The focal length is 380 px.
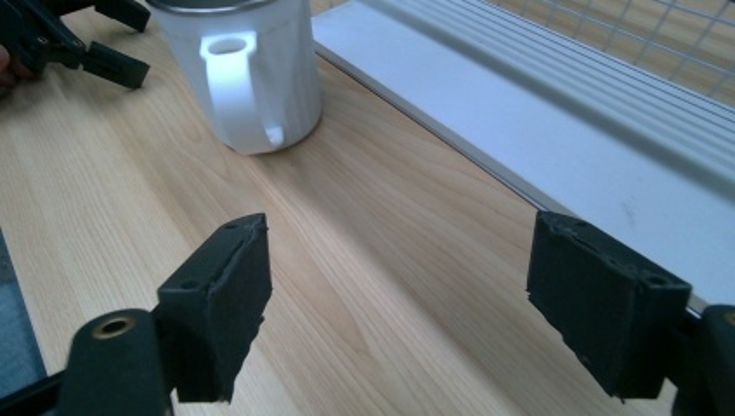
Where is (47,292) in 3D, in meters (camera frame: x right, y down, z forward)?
(-0.175, 0.046, 0.205)

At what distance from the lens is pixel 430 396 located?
6.71 inches

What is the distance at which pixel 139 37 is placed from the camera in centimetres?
35.8

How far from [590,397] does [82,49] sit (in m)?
0.381

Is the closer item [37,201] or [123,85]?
[37,201]

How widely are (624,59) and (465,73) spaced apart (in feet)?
0.478

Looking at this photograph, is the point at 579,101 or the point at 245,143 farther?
the point at 579,101

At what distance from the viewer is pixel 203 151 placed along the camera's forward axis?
0.264m

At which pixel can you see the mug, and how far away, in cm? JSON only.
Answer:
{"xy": [252, 73], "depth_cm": 18.2}

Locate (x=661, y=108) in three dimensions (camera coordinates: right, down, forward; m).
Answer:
(0.205, -0.069, 0.260)

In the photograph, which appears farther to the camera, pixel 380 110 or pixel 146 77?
pixel 146 77

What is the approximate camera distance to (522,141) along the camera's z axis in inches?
9.66

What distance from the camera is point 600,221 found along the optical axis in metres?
0.209

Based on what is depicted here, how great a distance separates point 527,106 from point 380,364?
0.200 metres

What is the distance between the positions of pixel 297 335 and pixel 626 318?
0.496 feet

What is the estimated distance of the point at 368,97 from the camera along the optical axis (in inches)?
11.58

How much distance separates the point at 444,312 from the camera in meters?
0.193

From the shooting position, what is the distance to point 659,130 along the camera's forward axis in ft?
0.814
